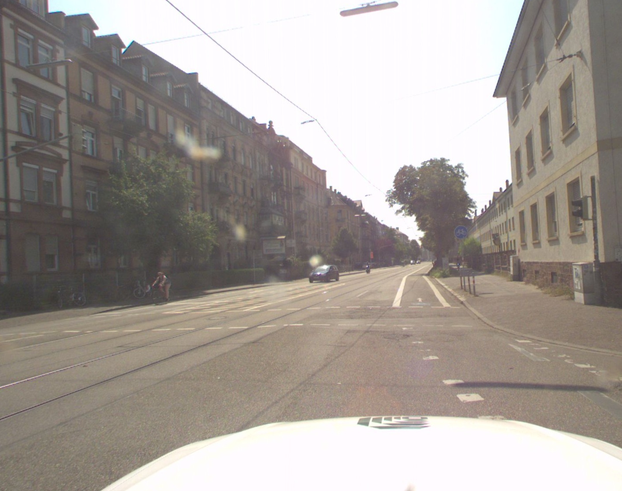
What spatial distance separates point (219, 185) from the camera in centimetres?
4425

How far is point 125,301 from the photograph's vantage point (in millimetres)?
25495

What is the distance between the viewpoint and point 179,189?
3011 centimetres

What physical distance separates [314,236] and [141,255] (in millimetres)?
51707

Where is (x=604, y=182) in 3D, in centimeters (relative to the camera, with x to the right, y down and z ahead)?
(735, -156, 963)

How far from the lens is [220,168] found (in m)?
46.3

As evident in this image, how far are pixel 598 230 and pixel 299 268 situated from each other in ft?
131

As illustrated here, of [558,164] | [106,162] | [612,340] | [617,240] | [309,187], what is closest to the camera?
[612,340]

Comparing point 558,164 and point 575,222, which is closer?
point 575,222

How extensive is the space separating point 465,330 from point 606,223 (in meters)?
4.64

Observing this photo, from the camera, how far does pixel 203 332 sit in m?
11.3

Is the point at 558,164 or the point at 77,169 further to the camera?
the point at 77,169

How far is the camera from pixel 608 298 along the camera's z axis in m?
9.46

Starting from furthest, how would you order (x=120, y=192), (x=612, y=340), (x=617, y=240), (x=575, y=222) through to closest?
(x=120, y=192) → (x=575, y=222) → (x=617, y=240) → (x=612, y=340)

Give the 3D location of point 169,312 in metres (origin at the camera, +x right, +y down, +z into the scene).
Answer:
(-5.11, 2.52, 17.43)

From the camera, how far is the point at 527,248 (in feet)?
60.6

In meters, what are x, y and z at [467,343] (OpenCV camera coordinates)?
(2.94, 1.80, 7.56)

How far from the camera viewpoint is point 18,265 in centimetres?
2553

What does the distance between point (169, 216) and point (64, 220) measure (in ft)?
18.4

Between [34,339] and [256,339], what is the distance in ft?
22.0

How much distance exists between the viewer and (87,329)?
45.7ft

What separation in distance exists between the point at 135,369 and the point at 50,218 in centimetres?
2335

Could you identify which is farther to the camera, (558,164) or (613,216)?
(558,164)
